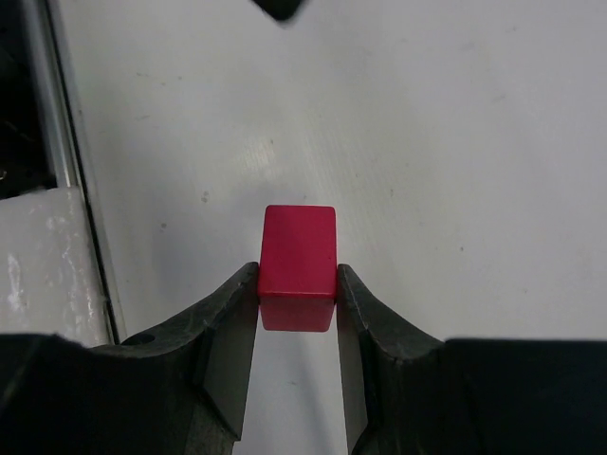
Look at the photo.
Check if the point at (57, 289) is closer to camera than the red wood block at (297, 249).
nope
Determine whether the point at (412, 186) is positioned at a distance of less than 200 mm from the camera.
nope
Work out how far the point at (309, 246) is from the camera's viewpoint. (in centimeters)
Roughly 14.5 cm from the viewpoint.
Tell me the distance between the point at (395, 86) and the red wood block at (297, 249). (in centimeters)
26.7 cm or so.
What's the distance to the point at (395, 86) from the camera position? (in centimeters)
The depth is 35.4 cm.
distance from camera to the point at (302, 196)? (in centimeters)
Roughly 31.8 cm.
